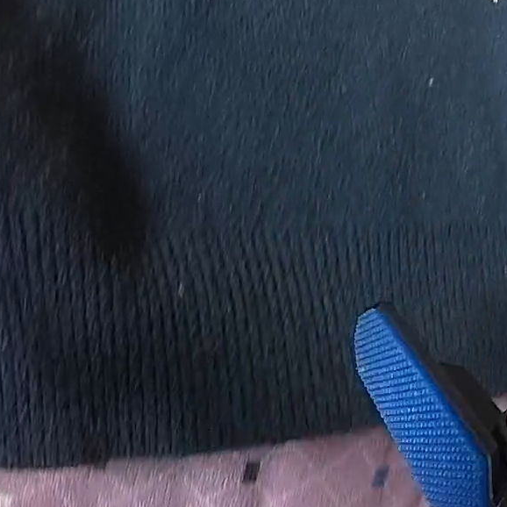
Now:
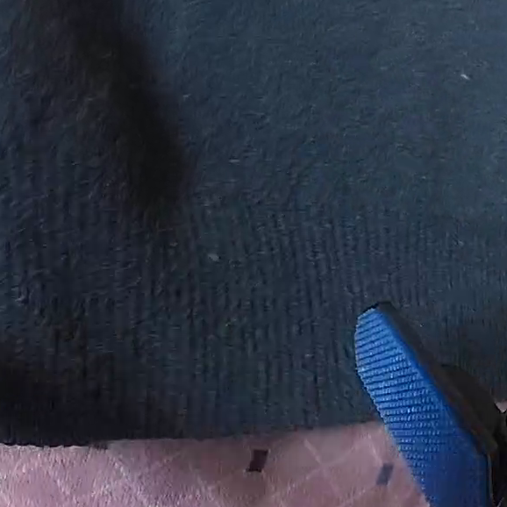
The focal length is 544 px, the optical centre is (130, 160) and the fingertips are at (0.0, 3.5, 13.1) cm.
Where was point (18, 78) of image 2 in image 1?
out of view
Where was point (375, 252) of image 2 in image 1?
[347, 267]
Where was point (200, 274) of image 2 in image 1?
[171, 308]
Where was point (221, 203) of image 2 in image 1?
[188, 240]
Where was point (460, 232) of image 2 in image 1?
[436, 237]
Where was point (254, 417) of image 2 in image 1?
[234, 434]
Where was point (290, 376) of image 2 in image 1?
[265, 394]
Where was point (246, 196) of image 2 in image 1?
[213, 231]
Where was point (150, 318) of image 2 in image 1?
[125, 351]
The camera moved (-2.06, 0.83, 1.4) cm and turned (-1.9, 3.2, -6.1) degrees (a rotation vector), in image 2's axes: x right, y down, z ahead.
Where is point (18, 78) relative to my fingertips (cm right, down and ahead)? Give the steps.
Same point in image 1: out of view, so can't triangulate
Depth ≈ 14.2 cm
Right of the camera = (x − centre x) × depth / focal length = (18 − 130) × 14.2 / 544 = -2.9 cm
Down from the camera = (y − centre y) × depth / focal length = (78 − 160) × 14.2 / 544 = -2.1 cm
From the fingertips = (right, down, depth) − fingertips = (-2.9, -2.1, 14.2) − (0.0, 3.5, 13.1) = (-2.9, -5.6, 1.1) cm
If I closed now, would that point be between the fingertips? no
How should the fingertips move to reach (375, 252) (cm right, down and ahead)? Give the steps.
Same point in image 1: (347, 267)
Lens distortion: too large to triangulate
Depth ≈ 16.5 cm
Right of the camera ≈ 8.1 cm
Down from the camera ≈ 3.0 cm
From the fingertips = (right, down, depth) − fingertips = (8.1, 3.0, 16.5) − (0.0, 3.5, 13.1) = (8.1, -0.5, 3.4) cm
If I closed now, would that point be between the fingertips? no
